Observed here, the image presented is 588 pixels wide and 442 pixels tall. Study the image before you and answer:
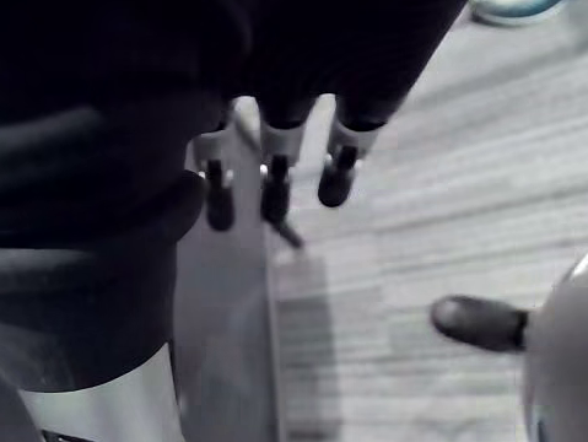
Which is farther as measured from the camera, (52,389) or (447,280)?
(447,280)

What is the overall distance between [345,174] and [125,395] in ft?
0.359

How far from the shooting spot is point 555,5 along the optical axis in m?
0.637

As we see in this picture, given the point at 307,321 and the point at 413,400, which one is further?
the point at 307,321

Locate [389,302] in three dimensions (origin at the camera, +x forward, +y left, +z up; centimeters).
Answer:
(59.6, -15.2, -13.1)

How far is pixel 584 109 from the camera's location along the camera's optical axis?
58.5 centimetres

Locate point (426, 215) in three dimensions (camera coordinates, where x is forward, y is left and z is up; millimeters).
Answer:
(614, -210, 7)

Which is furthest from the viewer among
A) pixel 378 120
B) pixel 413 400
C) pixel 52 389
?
pixel 413 400

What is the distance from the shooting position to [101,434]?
2.46 inches

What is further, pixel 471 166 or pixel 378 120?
pixel 471 166

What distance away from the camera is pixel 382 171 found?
26.09 inches

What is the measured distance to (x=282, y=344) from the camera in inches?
25.23

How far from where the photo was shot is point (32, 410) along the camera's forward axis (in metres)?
0.061

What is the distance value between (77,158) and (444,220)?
61.4cm

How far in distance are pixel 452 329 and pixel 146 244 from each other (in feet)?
1.882

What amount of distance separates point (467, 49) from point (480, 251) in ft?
1.115

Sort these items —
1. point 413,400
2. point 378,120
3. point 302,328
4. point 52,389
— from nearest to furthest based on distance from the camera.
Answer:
point 52,389 → point 378,120 → point 413,400 → point 302,328

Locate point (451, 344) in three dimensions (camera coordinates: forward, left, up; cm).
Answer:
(55.1, -23.2, -18.3)

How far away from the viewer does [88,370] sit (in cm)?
5.9

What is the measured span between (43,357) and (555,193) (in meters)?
0.657

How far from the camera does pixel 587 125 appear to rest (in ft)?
1.893

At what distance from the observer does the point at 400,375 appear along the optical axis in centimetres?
55.8

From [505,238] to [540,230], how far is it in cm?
4.5
